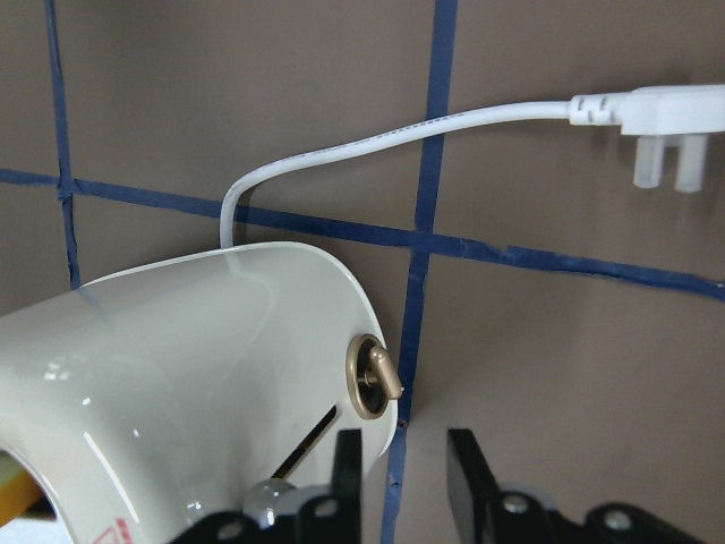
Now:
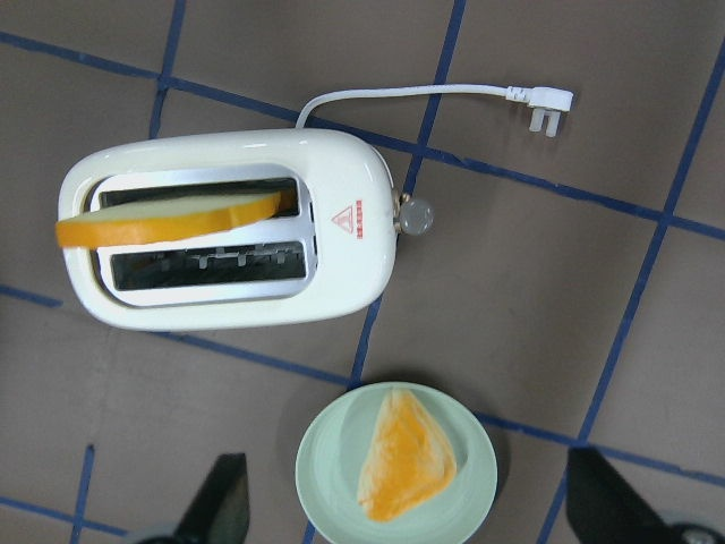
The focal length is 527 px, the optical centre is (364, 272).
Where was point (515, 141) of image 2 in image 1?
[612, 202]
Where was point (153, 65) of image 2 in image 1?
[48, 166]
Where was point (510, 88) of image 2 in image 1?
[577, 101]
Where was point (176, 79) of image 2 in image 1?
[77, 182]
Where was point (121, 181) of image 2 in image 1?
out of view
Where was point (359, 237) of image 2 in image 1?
out of view
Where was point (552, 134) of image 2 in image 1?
[692, 186]
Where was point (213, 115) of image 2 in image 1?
[127, 223]
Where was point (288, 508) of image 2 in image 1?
out of view
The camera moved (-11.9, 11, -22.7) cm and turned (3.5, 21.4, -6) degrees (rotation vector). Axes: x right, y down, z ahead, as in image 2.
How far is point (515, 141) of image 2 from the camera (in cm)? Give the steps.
Match in image 1: (612, 202)
Lens distortion: small
With the camera's turn undone = (612, 202) rotated by (-3.5, -21.4, 6) degrees = (402, 254)
Parallax in x = 402 - 515 = -113 px
Pixels from centre = 402 - 364 = 38 px
Depth = (focal length * move right - pixels from centre * move ahead) / parallax = (527 * (-11.9) - 38 * (-22.7)) / (-113) = (-6271.3 - (-862.6)) / (-113) = -5408.7 / (-113) = 47.9 cm
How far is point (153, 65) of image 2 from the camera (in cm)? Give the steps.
Match in image 1: (48, 166)
Lens distortion: small
With the camera's turn undone = (48, 166) rotated by (-3.5, -21.4, 6) degrees = (-290, 108)
Parallax in x = -290 - 153 = -443 px
Pixels from centre = -290 - 364 = -654 px
Depth = (focal length * move right - pixels from centre * move ahead) / parallax = (527 * (-11.9) - (-654) * (-22.7)) / (-443) = (-6271.3 - 14845.8) / (-443) = -21117.1 / (-443) = 47.7 cm
